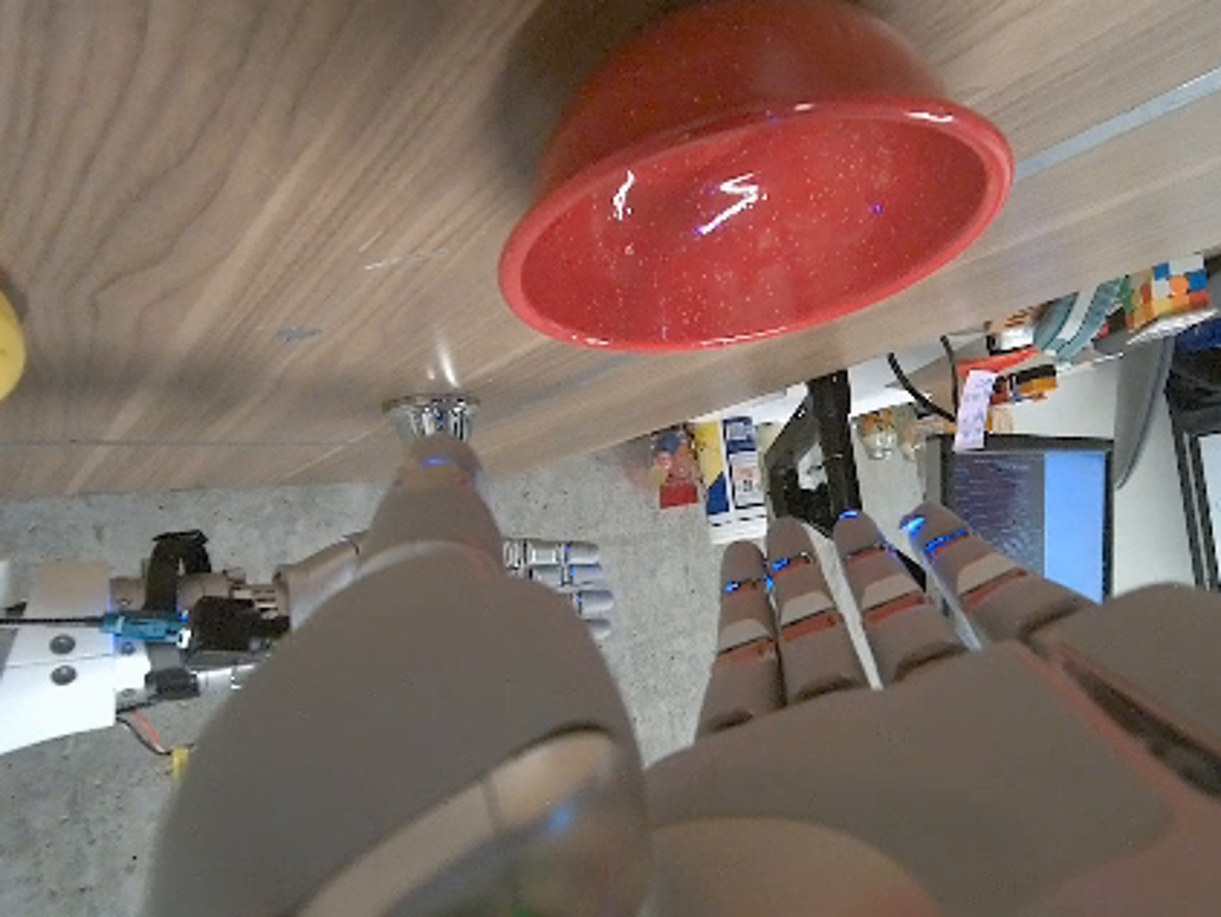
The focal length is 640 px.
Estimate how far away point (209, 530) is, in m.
0.72
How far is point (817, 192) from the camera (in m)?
0.25
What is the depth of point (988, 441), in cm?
72.0
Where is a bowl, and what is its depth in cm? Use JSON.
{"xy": [771, 180], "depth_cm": 25.2}
